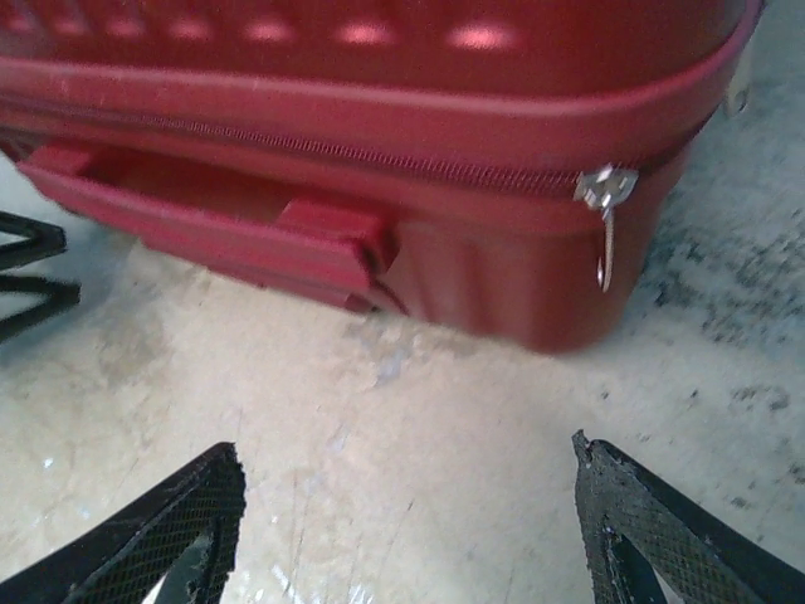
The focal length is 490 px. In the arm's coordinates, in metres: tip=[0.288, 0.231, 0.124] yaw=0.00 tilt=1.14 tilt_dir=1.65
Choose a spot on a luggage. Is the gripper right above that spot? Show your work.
Luggage: pixel (377, 113)
Where the gripper would land: (467, 567)
Error right in the picture: about -0.004 m
Error up in the picture: about 0.086 m
Picture right, in the arm's axes = (cos(yaw), sin(yaw)) = (cos(0.00), sin(0.00)) = (1.000, 0.000)
Picture up, in the arm's axes = (-sin(yaw), cos(yaw)) = (0.000, 1.000)
Move = error right * picture right + error up * picture up = -0.004 * (1.000, 0.000) + 0.086 * (0.000, 1.000) = (-0.004, 0.086) m
Goal = tip + move = (0.288, 0.231) + (-0.004, 0.086) = (0.284, 0.317) m
Distance to move = sqrt((-0.004)^2 + 0.086^2) = 0.086 m
Lined up (within 0.02 m)? 0.086 >= 0.02, so no
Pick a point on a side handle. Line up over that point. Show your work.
Side handle: pixel (213, 232)
Where the gripper would land: (467, 567)
Error right in the picture: about -0.089 m
Error up in the picture: about 0.113 m
Picture right, in the arm's axes = (cos(yaw), sin(yaw)) = (cos(0.00), sin(0.00)) = (1.000, 0.000)
Picture up, in the arm's axes = (-sin(yaw), cos(yaw)) = (0.000, 1.000)
Move = error right * picture right + error up * picture up = -0.089 * (1.000, 0.000) + 0.113 * (0.000, 1.000) = (-0.089, 0.113) m
Goal = tip + move = (0.288, 0.231) + (-0.089, 0.113) = (0.199, 0.344) m
Distance to move = sqrt((-0.089)^2 + 0.113^2) = 0.144 m
Lined up before moving (within 0.02 m)? 0.144 >= 0.02, so no
